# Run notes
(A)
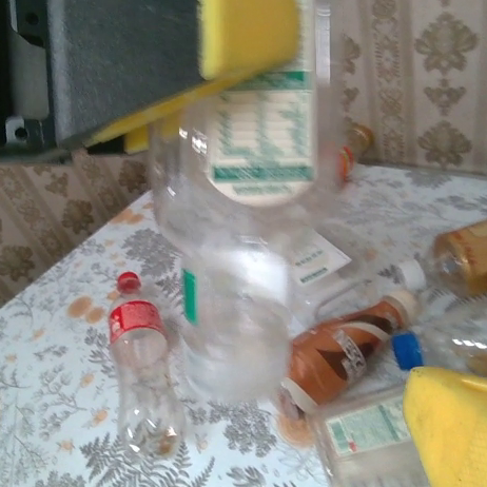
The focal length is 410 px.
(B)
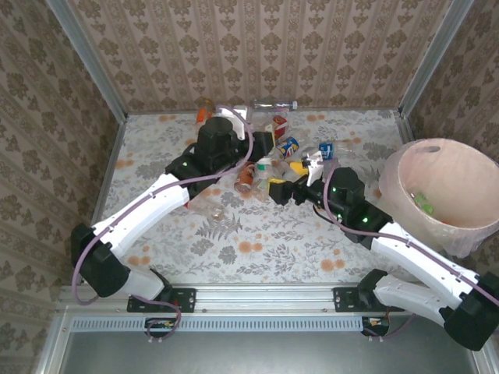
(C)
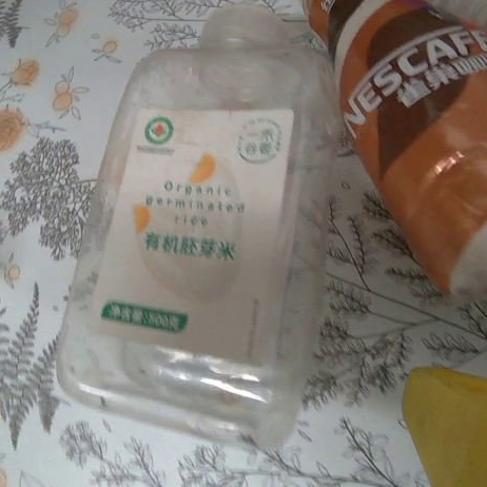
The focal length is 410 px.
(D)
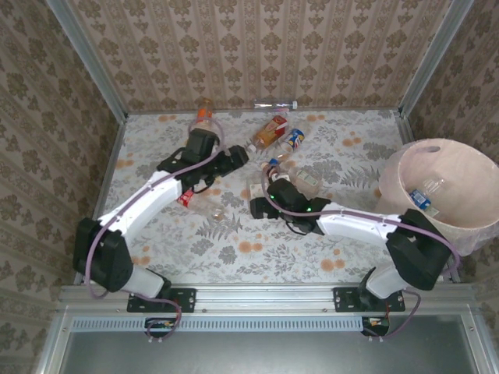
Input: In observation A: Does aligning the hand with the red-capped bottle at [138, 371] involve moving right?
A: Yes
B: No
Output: B
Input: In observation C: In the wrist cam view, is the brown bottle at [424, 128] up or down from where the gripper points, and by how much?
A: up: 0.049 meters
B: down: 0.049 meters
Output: A
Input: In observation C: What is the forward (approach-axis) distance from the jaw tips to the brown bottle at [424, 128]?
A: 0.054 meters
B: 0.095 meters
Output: A
